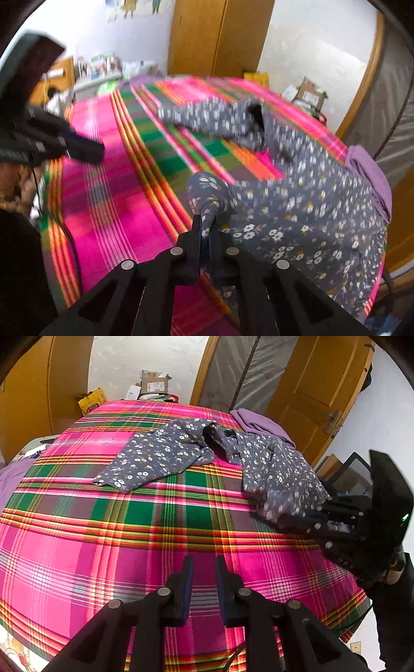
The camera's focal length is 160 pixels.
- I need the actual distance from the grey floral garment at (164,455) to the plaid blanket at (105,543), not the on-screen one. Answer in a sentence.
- I'd say 156 mm.
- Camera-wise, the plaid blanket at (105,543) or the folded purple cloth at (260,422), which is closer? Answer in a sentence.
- That's the plaid blanket.
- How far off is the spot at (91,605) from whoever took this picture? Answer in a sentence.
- It's 106 mm away.
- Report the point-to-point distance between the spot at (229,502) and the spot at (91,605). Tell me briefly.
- ~225 mm
